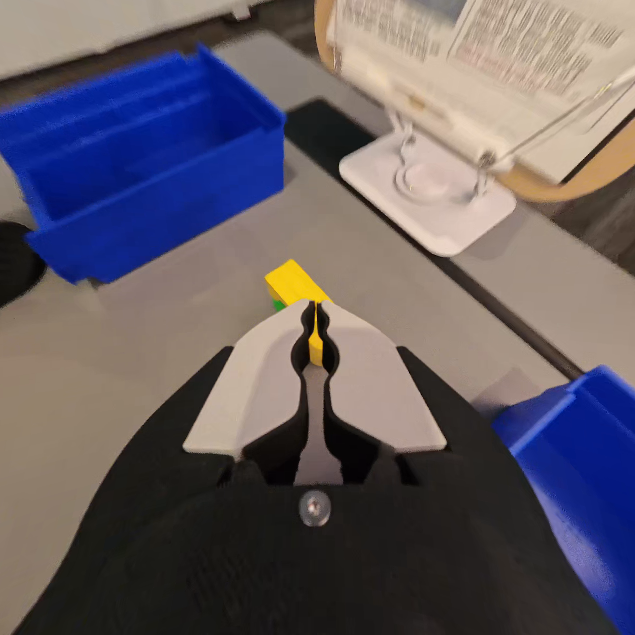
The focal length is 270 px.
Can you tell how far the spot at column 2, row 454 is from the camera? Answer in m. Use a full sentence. The spot at column 2, row 454 is at a depth of 0.260 m.
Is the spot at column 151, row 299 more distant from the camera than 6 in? yes
